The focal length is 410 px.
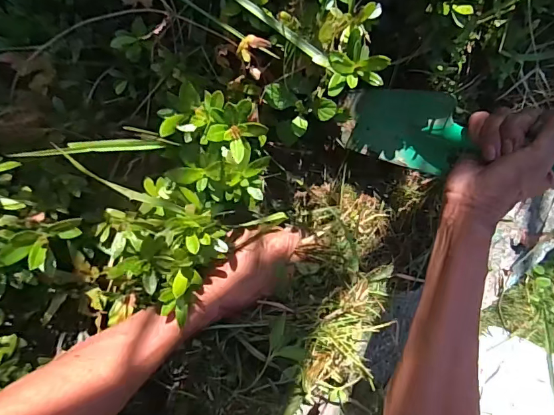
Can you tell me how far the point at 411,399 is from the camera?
0.280 metres

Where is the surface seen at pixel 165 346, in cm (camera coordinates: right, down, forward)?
(-8.2, 10.6, 32.7)

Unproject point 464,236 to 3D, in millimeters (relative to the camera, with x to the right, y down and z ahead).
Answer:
(142, 22, 294)

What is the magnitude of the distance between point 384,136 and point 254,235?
158 mm

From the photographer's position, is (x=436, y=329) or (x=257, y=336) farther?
(x=257, y=336)

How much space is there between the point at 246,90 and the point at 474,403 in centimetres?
29.1

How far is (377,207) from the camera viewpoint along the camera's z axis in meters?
0.441

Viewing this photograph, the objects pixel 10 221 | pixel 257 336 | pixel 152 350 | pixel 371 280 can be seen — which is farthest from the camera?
pixel 371 280

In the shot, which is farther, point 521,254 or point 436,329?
point 521,254

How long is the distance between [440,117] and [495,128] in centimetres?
6.0

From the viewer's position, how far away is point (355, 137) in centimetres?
41.7

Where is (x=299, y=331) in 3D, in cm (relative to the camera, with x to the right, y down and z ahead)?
(2.2, 11.4, 37.5)

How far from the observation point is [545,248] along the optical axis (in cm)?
42.8

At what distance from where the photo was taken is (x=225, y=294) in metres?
0.358

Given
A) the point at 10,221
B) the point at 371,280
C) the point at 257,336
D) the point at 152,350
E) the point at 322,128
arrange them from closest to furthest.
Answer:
the point at 10,221
the point at 152,350
the point at 257,336
the point at 371,280
the point at 322,128

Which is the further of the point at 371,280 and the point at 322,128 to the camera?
the point at 322,128

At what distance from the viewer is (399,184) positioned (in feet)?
1.474

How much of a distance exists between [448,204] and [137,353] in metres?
0.257

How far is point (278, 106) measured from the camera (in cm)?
32.4

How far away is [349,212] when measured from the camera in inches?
16.88

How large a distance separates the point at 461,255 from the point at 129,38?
0.290m

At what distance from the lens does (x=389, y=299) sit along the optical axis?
0.422 metres

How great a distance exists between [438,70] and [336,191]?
6.26 inches
